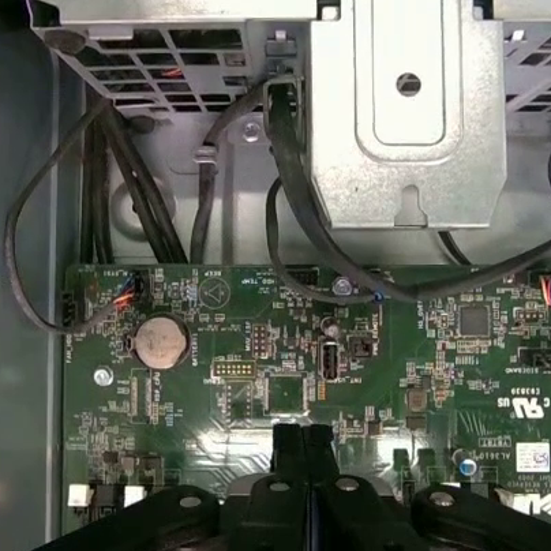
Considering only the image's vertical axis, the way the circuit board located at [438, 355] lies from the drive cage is down.
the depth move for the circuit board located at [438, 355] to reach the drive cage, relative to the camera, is closer
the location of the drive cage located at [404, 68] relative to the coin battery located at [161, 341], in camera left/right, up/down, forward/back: 75 mm right, 82 mm up and 73 mm back
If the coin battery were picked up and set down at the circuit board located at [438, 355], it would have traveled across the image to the right.
